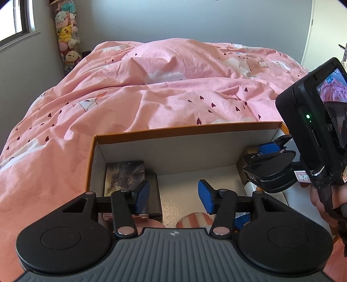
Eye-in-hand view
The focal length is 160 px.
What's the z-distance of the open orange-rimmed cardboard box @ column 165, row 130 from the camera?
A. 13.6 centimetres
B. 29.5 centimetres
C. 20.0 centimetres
C. 20.0 centimetres
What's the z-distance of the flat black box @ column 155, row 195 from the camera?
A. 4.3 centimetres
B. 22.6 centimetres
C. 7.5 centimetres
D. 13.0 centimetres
B. 22.6 centimetres
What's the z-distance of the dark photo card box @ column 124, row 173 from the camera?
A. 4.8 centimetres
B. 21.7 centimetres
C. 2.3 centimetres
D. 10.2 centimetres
B. 21.7 centimetres
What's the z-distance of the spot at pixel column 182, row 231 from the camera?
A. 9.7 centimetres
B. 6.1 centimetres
B. 6.1 centimetres
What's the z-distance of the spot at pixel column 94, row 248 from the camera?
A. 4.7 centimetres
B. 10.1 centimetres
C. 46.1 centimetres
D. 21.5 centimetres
A. 4.7 centimetres
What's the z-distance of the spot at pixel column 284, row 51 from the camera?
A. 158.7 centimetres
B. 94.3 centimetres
A. 158.7 centimetres
